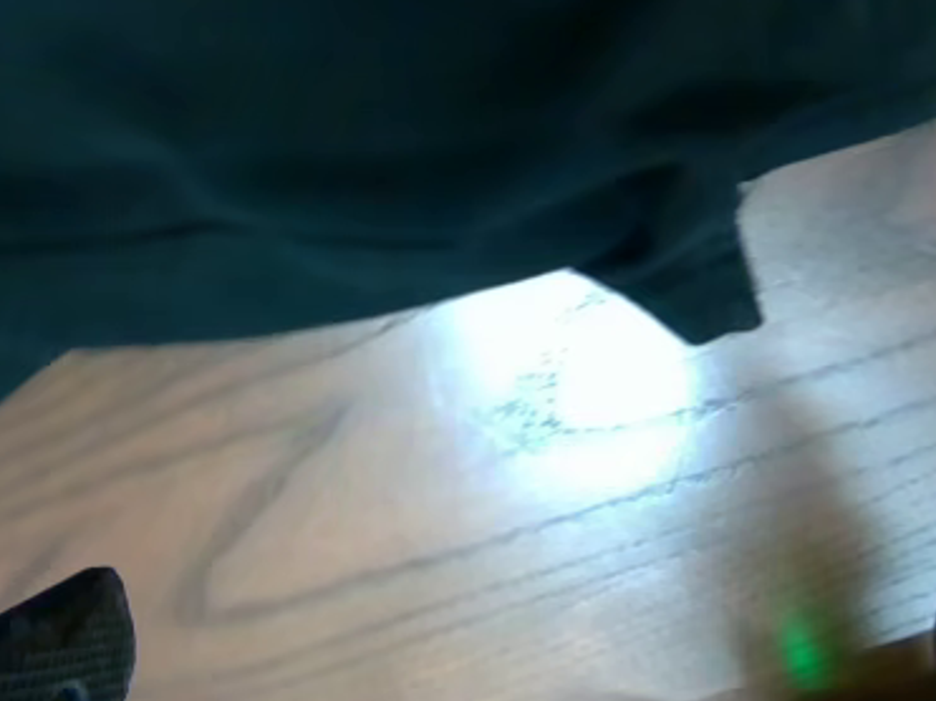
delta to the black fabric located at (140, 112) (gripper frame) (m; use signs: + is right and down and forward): -0.083, -0.042, +0.104
